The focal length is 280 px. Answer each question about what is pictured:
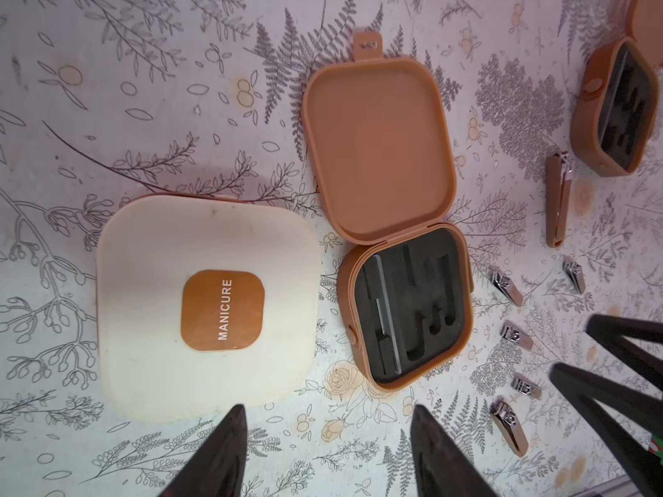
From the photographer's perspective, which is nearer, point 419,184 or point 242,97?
point 242,97

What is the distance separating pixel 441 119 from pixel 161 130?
184mm

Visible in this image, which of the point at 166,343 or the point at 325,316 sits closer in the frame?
the point at 166,343

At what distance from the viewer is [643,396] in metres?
0.136

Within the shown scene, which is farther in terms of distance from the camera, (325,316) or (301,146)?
(325,316)

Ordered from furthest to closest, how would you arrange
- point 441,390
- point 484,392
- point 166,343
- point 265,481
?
point 484,392
point 441,390
point 265,481
point 166,343

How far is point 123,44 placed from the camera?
0.136 m

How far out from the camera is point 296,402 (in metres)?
0.194

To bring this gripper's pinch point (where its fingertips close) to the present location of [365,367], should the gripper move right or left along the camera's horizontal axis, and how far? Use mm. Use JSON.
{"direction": "right", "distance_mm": 24}

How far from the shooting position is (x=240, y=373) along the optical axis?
0.147m

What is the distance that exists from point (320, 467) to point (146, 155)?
0.227 m

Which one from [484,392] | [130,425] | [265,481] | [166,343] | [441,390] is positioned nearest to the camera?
[166,343]

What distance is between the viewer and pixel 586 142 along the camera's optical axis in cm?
26.6

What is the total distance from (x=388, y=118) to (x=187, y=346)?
0.180m

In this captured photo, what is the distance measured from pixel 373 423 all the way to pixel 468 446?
0.416 feet

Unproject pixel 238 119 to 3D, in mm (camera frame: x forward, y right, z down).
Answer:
(158, -52, -67)

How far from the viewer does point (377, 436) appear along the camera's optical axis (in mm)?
225

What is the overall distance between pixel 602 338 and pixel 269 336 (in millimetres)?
208

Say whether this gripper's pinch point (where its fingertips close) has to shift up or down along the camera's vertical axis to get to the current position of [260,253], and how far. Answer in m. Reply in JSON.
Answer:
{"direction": "up", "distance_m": 0.050}

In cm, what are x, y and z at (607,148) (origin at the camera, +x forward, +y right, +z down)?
(27.5, 27.2, -9.2)

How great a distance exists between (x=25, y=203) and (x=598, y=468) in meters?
0.678

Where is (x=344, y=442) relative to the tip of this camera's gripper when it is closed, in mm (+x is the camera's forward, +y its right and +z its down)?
(119, 10, 89)

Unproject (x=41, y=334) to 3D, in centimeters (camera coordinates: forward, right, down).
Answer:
(13.5, -14.1, 3.9)

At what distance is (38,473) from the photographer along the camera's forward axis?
0.139m

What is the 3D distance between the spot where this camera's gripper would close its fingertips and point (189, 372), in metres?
0.083

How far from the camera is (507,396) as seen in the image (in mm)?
287

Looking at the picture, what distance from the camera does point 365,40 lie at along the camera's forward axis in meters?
0.182
